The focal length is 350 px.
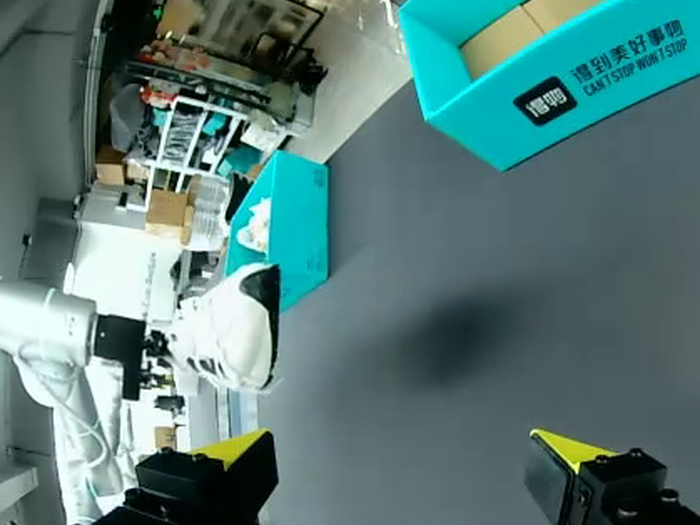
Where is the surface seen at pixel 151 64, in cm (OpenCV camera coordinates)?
(-188.0, -185.6, 247.6)

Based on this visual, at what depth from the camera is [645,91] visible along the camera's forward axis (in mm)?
242

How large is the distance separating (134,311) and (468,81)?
4.786m

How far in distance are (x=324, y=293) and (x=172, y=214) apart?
2.562 m

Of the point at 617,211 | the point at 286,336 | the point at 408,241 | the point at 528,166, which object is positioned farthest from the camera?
the point at 286,336

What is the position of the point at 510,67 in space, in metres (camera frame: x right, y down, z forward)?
(0.137, -0.185, 0.263)

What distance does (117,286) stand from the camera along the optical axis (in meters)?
4.039

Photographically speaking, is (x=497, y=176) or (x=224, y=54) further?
(x=224, y=54)

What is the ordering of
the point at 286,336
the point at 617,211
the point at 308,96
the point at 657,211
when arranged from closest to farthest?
the point at 657,211 < the point at 617,211 < the point at 286,336 < the point at 308,96

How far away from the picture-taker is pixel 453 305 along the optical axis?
17.28 inches

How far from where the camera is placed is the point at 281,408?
84.4 centimetres

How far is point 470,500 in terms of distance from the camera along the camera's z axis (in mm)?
341

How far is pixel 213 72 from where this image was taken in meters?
2.900

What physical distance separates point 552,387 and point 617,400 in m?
0.075

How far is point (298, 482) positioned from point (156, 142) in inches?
154.18

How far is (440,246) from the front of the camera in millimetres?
481

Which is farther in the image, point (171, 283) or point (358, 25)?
point (171, 283)

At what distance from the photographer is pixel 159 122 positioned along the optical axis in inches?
123.30

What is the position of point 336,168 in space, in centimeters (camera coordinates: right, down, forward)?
(-3.6, -22.4, 81.4)

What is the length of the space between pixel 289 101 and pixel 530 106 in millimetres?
3445

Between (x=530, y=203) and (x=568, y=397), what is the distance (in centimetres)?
22.4

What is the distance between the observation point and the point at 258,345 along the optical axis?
0.300 m

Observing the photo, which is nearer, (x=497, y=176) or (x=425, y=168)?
(x=497, y=176)
